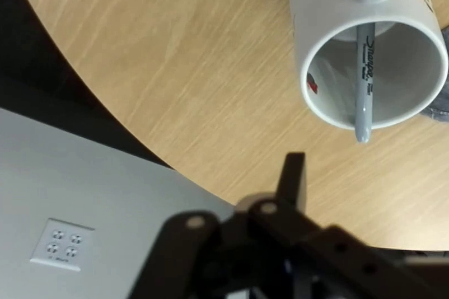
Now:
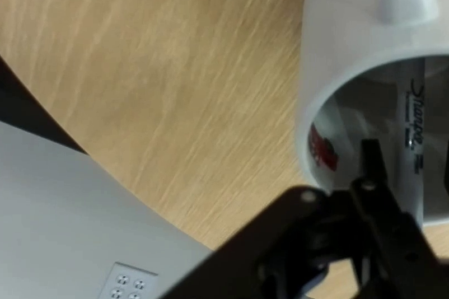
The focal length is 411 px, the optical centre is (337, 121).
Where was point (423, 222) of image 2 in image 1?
[372, 126]
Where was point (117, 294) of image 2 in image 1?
[53, 248]
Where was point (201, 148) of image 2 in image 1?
[193, 88]
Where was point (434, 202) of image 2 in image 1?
[377, 114]
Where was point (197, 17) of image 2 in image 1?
out of view
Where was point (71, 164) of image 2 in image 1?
out of view
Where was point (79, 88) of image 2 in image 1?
[96, 35]
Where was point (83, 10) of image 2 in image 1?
out of view
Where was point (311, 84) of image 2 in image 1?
[313, 35]
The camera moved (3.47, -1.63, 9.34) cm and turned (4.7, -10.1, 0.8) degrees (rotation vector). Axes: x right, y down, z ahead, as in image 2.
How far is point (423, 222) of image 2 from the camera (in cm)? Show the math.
In image 1: (372, 126)
Lens distortion: small
Corrected for the turn = (372, 126) rotated by (-4.7, 10.1, -0.8) degrees = (448, 160)
Shift in y = 160 − 222 = -62 px
Pixels from centre = 160 − 121 = 39 px
Depth = (focal length × move down − pixels from centre × move ahead) ÷ shift = (411 × (-1.63) − 39 × 9.34) ÷ (-62) = (-669.93 − 364.26) ÷ (-62) = -1034.19 ÷ (-62) = 16.7 cm
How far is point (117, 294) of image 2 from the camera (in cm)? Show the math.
In image 1: (53, 248)
Lens distortion: small
Corrected for the turn = (53, 248) rotated by (-4.7, 10.1, -0.8) degrees = (145, 275)
Shift in x = 145 − 117 = 28 px
Pixels from centre = 145 − 337 = -192 px
Depth = (focal length × move right − pixels from centre × move ahead) ÷ shift = (411 × 3.47 − (-192) × 9.34) ÷ 28 = (1426.17 − (-1793.28)) ÷ 28 = 3219.45 ÷ 28 = 115.0 cm
